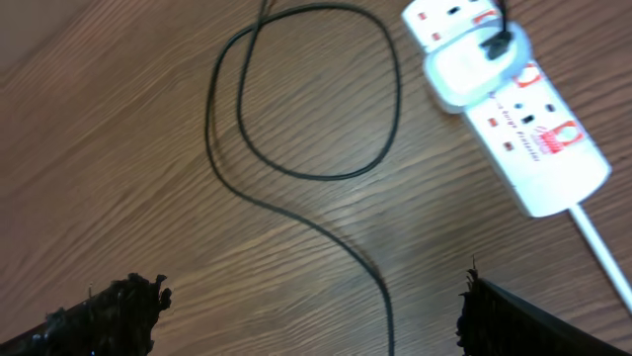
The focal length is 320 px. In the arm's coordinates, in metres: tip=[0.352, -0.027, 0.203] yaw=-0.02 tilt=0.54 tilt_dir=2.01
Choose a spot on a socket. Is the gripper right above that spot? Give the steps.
Socket: pixel (538, 133)
Going straight down, the gripper lands at: (373, 225)
Gap right in the picture: about 0.128 m
Gap up in the picture: about 0.076 m
Picture right, in the arm's axes = (cos(yaw), sin(yaw)) = (cos(-0.02), sin(-0.02)) = (1.000, -0.020)
Picture up, in the arm's axes = (-sin(yaw), cos(yaw)) = (0.020, 1.000)
Move = gap right * picture right + gap up * picture up = 0.128 * (1.000, -0.020) + 0.076 * (0.020, 1.000) = (0.130, 0.073) m
Goal = tip + move = (0.352, -0.027) + (0.130, 0.073) = (0.482, 0.046) m
Length of the move = sqrt(0.130^2 + 0.073^2) = 0.149 m
Lined up (within 0.02 m)? 0.149 >= 0.02, so no
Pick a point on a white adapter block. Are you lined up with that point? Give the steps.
White adapter block: pixel (474, 63)
Going straight down, the gripper lands at: (373, 225)
Gap right in the picture: about 0.078 m
Gap up in the picture: about 0.123 m
Picture right, in the arm's axes = (cos(yaw), sin(yaw)) = (cos(-0.02), sin(-0.02)) = (1.000, -0.020)
Picture up, in the arm's axes = (-sin(yaw), cos(yaw)) = (0.020, 1.000)
Move = gap right * picture right + gap up * picture up = 0.078 * (1.000, -0.020) + 0.123 * (0.020, 1.000) = (0.080, 0.121) m
Goal = tip + move = (0.352, -0.027) + (0.080, 0.121) = (0.432, 0.094) m
Length of the move = sqrt(0.080^2 + 0.121^2) = 0.145 m
Lined up (within 0.02 m)? 0.145 >= 0.02, so no
